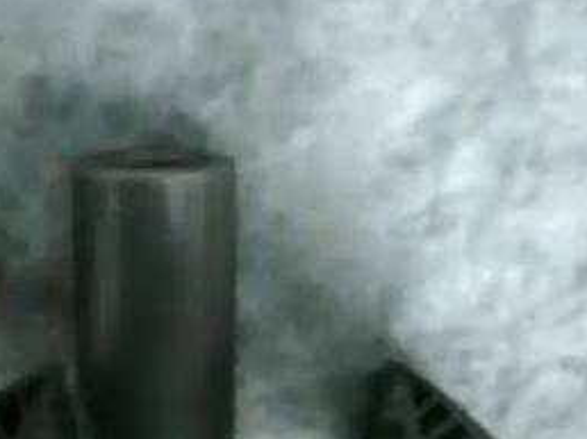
<question>Please report the distance between the lens and the sleeve at pixel (155, 310). [inches] Just the number.</question>
<answer>4.6</answer>
<question>Find the depth of the spot at (87, 137). [inches] Just the number.</question>
<answer>5.2</answer>
<question>Please compute the straight-line distance between the sleeve at pixel (155, 310) and the spot at (328, 87). [inches] Just the number.</question>
<answer>1.4</answer>
<question>What's the camera's distance to the spot at (385, 239) (inches)? Just the number.</question>
<answer>5.3</answer>
<question>Could you work out the distance between the spot at (385, 239) and the spot at (253, 278) (inches)? Just the number.</question>
<answer>0.7</answer>
<question>At what distance from the camera does the spot at (176, 139) appear (inches)? Just the number.</question>
<answer>5.2</answer>
<question>What's the z-distance of the spot at (572, 230) from the camera (inches)? Just the number.</question>
<answer>5.3</answer>
